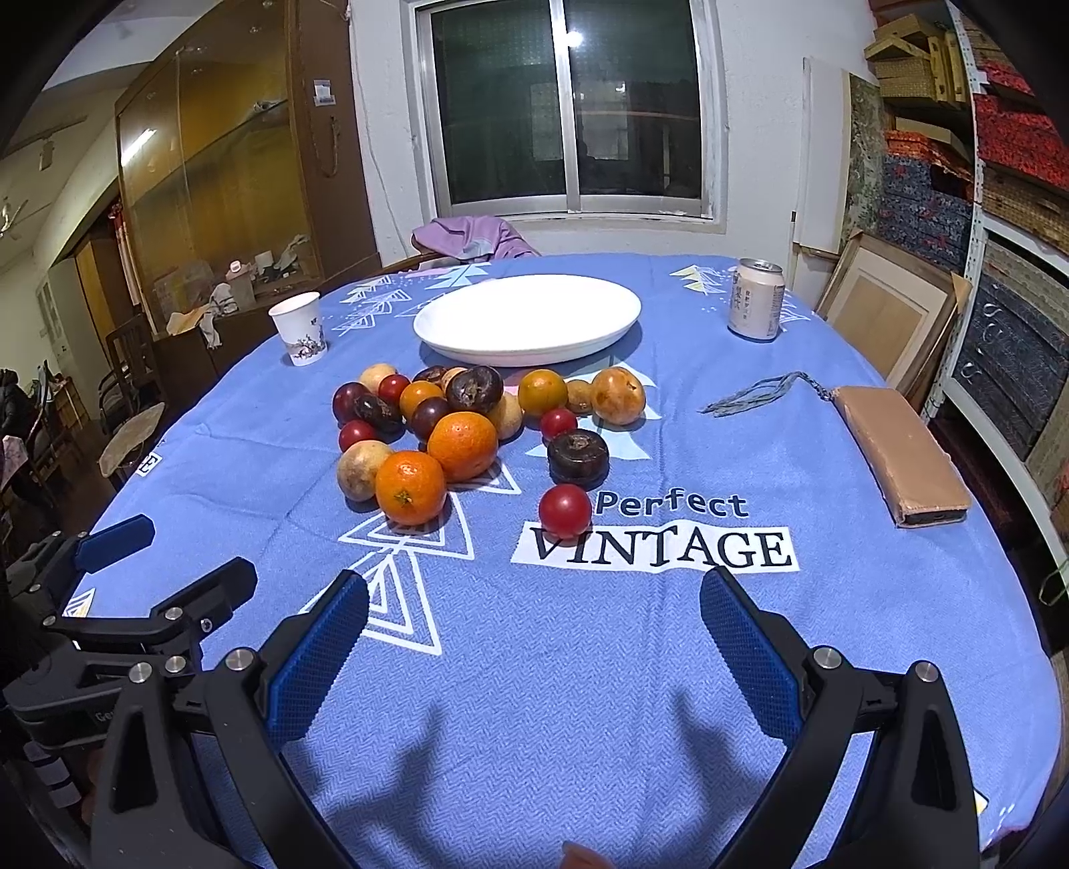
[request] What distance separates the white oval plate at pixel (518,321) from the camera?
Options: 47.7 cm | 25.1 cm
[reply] 47.7 cm
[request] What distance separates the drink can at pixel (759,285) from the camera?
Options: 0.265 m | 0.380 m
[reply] 0.380 m
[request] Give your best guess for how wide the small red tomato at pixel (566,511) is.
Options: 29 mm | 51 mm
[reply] 29 mm
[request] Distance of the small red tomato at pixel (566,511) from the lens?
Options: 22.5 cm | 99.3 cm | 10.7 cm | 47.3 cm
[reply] 22.5 cm
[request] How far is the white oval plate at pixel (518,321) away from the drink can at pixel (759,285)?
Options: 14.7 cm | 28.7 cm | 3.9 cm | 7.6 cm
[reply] 28.7 cm
